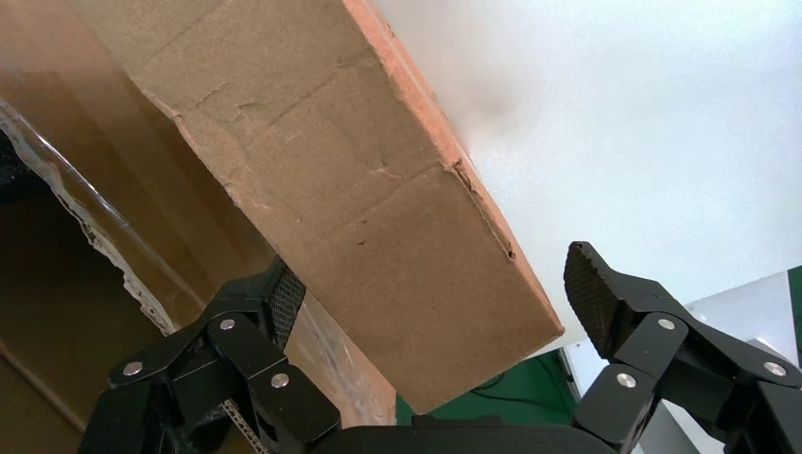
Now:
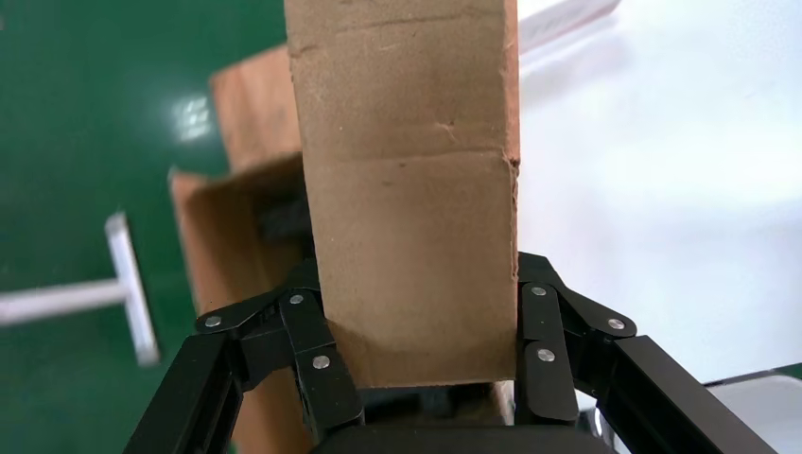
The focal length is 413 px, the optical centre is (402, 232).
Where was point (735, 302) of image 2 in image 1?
[698, 209]
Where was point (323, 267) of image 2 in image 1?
moved
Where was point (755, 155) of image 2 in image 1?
out of view
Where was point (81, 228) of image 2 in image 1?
out of view
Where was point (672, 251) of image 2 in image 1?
[613, 149]
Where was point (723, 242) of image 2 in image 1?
[688, 124]
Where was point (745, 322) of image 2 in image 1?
[709, 233]
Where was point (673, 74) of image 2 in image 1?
out of view
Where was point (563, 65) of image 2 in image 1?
out of view
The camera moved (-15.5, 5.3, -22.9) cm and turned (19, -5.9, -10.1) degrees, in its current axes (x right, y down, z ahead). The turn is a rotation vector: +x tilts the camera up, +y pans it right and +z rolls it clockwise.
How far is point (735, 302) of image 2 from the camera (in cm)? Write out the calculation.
In image 1: (698, 209)
Lens distortion: small
Without the rotation = (698, 209) rotated by (-19, 5.9, 10.1) degrees = (776, 419)
Disparity in y = 419 − 302 = 117 px
Pixels from centre = 419 − 232 = 187 px
Depth = (focal length × move down − pixels from centre × move ahead) ÷ disparity = (413 × 5.3 − 187 × (-22.9)) ÷ 117 = (2188.9 − (-4282.3)) ÷ 117 = 6471.2 ÷ 117 = 55.3 cm
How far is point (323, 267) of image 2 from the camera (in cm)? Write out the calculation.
In image 1: it moved, so can't triangulate
Estimated depth ≈ 11.7 cm
